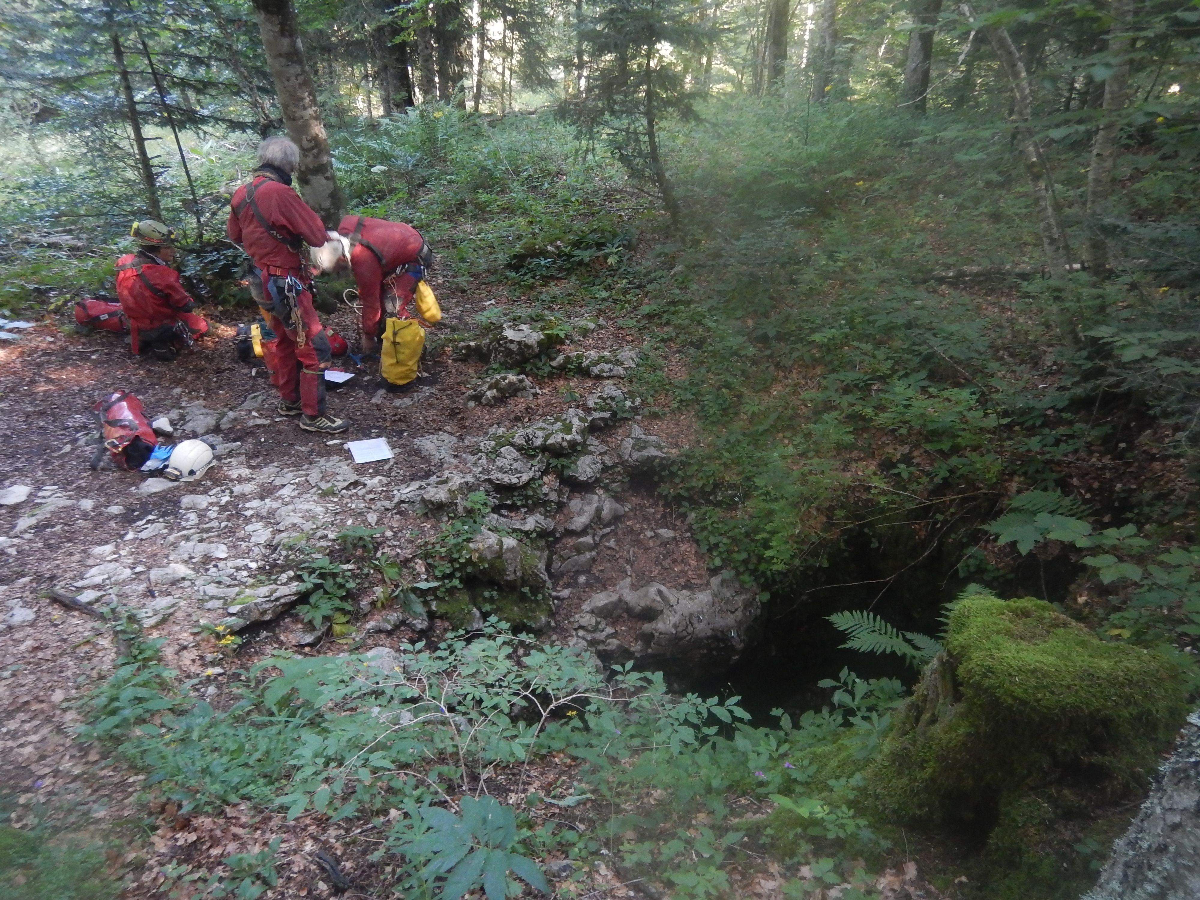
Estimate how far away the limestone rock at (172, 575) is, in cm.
406.6
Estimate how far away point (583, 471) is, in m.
5.867
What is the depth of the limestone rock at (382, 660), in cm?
377.1
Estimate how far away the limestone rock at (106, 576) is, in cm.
403.9
